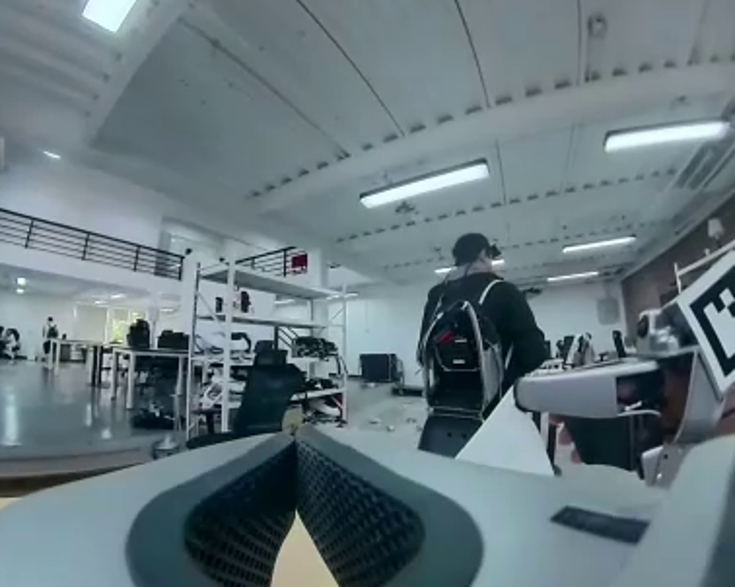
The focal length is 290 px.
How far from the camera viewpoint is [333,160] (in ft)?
8.601

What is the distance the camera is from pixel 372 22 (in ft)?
4.367

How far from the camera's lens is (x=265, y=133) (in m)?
2.131

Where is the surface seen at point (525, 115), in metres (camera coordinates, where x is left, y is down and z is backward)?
(-1.263, -1.309, -2.009)

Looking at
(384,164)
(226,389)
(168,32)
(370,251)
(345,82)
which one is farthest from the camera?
(370,251)

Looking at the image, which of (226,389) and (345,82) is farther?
(226,389)

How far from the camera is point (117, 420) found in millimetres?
2066

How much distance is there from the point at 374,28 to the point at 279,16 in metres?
0.543

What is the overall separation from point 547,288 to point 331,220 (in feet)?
16.385

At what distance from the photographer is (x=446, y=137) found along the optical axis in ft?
7.404

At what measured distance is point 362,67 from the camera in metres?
1.647

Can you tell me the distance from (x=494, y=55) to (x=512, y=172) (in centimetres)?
160.1

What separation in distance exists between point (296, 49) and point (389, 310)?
186.03 inches

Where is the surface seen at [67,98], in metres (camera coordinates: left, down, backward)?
(2.064, -1.480, -1.152)

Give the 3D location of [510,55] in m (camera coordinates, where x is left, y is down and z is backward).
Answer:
(-1.021, -1.509, -1.598)

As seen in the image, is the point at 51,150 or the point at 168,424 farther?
the point at 168,424

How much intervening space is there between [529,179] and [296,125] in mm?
2639

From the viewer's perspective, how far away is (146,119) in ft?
5.407

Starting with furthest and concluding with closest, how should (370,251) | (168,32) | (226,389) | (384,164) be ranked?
(370,251) → (384,164) → (226,389) → (168,32)

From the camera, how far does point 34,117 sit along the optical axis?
1032 mm

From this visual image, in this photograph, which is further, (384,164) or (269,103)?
(384,164)

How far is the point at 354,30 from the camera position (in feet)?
4.486

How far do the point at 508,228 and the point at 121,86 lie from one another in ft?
16.373
